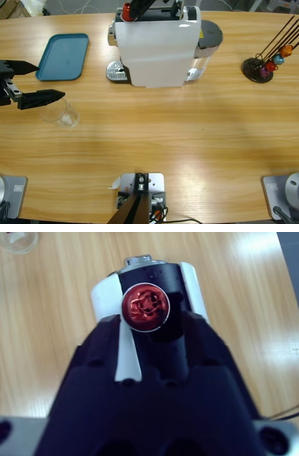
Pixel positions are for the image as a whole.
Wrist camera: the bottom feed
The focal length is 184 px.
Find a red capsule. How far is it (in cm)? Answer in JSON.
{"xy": [145, 306], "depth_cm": 12.1}
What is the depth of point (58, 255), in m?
0.347
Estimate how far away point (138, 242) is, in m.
0.374
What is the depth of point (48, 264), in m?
0.342
